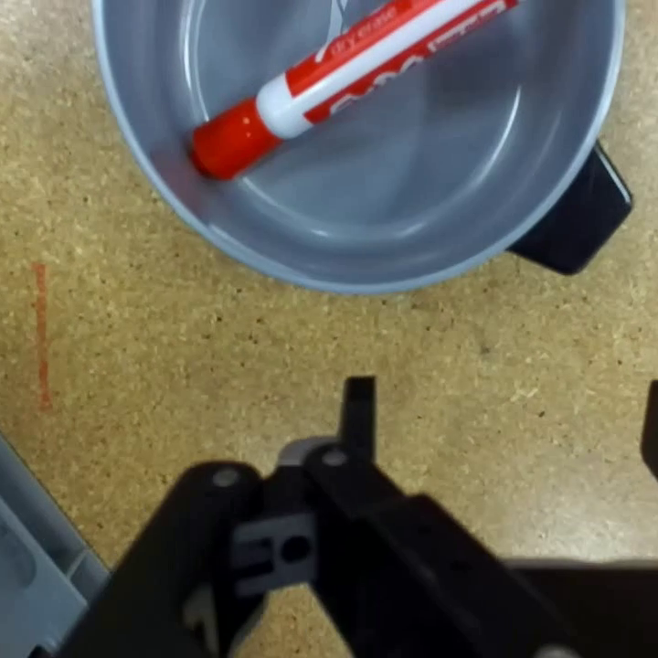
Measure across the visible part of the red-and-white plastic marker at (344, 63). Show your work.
Real span ≈ 1.6 cm
Endpoints: (331, 41), (363, 95)
Span in the image = √((363 − 331)² + (95 − 41)²) = 63 px
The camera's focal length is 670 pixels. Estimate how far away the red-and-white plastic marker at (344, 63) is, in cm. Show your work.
Distance from the camera = focal length × real span ÷ span in the image = 670 × 1.6 ÷ 63 = 17.0 cm
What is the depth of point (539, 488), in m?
0.255
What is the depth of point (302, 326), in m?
0.236
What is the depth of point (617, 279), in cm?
23.5
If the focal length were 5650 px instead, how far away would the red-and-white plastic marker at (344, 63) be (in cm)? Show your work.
Distance from the camera = focal length × real span ÷ span in the image = 5650 × 1.6 ÷ 63 = 143.5 cm
